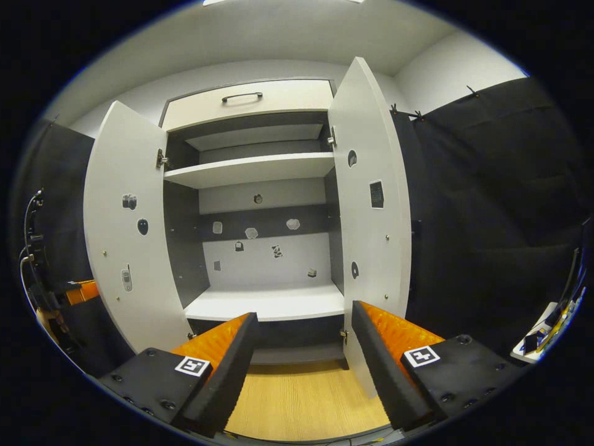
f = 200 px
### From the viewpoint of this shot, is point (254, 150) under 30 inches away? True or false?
True.

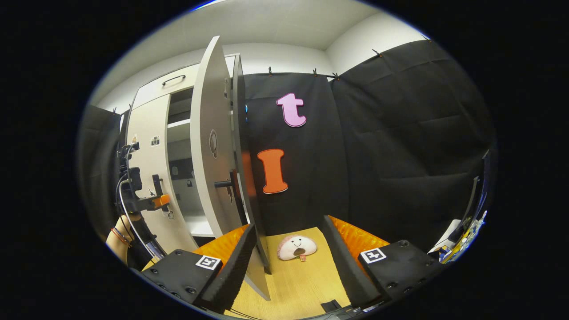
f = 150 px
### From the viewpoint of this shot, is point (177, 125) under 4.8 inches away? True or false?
False.

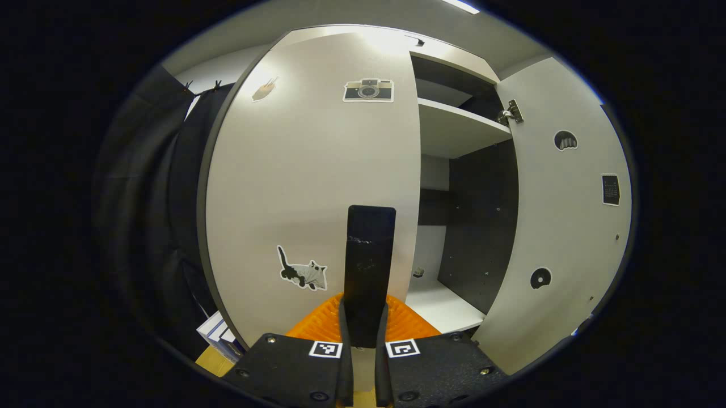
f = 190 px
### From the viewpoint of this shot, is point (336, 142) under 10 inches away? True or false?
True.

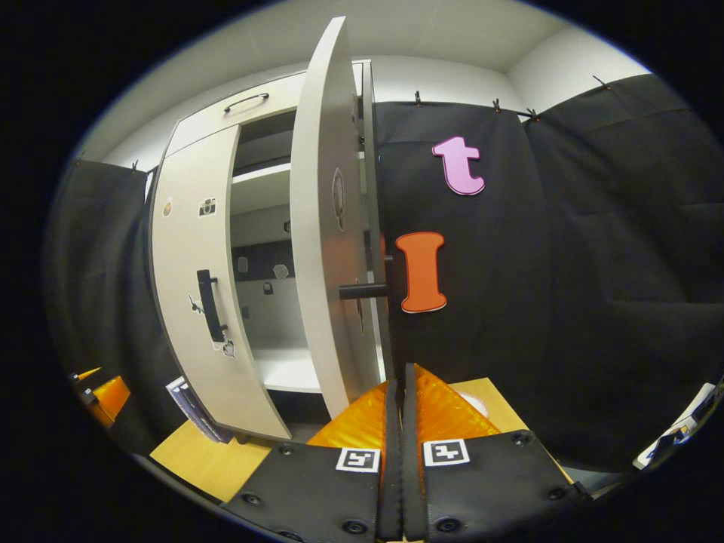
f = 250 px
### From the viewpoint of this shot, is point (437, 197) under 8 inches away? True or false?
False.

